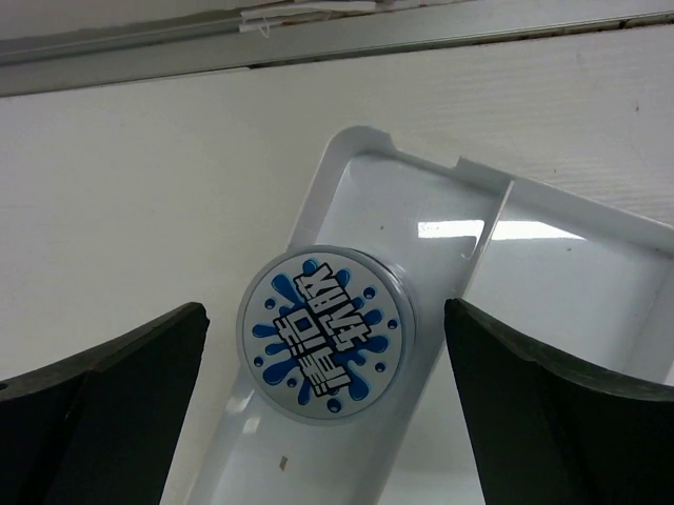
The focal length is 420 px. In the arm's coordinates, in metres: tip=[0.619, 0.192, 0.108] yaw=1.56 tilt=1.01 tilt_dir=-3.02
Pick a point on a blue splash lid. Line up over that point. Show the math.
Blue splash lid: pixel (325, 349)
Where the gripper would land: (324, 309)
Error right in the image ≈ 0.001 m
Error up in the image ≈ -0.014 m
Image right, in the arm's axes = (cos(yaw), sin(yaw)) = (cos(1.56), sin(1.56)) = (0.011, 1.000)
Image up, in the arm's axes = (-sin(yaw), cos(yaw)) = (-1.000, 0.011)
Move = error right · image right + error up · image up = 0.001 · (0.011, 1.000) + (-0.014) · (-1.000, 0.011) = (0.014, 0.001) m
New position = tip + move = (0.619, 0.192) + (0.014, 0.001) = (0.633, 0.193) m
Distance to move = √(0.014² + 0.001²) = 0.014 m
Lined up before the move (within 0.02 m)? 0.014 < 0.02, so yes
